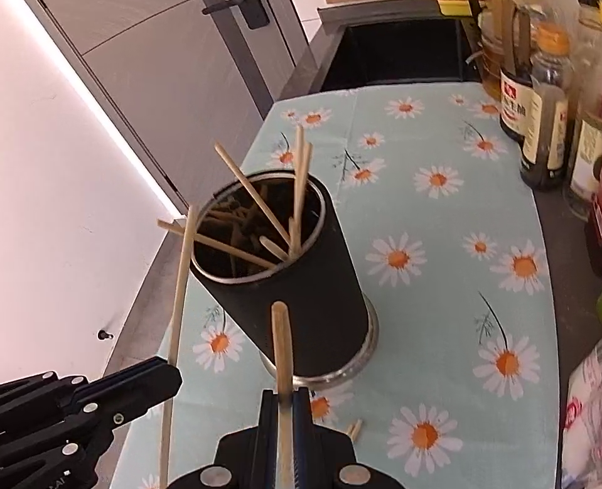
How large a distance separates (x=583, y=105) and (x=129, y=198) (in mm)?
1755

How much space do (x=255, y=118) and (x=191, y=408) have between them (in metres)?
1.223

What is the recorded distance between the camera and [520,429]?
252 mm

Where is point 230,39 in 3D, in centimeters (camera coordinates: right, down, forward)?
(-22.0, -68.6, 113.5)

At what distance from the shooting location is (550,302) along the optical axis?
12.23 inches

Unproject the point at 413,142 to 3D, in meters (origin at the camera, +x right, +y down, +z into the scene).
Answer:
(0.158, -0.147, 0.517)

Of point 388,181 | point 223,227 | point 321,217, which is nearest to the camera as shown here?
point 321,217

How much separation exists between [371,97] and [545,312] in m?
0.459

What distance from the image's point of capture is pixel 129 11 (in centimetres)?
106.8

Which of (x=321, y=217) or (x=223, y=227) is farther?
(x=223, y=227)

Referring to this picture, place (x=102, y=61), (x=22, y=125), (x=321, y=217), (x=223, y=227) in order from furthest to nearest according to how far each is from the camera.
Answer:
(x=102, y=61) > (x=22, y=125) > (x=223, y=227) > (x=321, y=217)

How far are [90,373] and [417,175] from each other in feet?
5.140

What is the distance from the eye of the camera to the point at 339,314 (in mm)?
286

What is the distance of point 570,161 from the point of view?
34.4 centimetres

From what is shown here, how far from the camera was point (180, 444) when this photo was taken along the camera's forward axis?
1.094 feet

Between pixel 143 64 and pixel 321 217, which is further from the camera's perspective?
pixel 143 64

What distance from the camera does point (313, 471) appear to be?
0.074 metres

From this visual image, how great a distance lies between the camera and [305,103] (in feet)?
2.220

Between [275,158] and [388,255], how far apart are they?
0.267 meters

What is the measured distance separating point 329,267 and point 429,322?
14.7 centimetres

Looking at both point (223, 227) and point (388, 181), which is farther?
point (388, 181)

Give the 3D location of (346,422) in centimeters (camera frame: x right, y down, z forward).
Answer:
(4.1, 15.1, 30.5)

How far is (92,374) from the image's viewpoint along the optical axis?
1439 millimetres
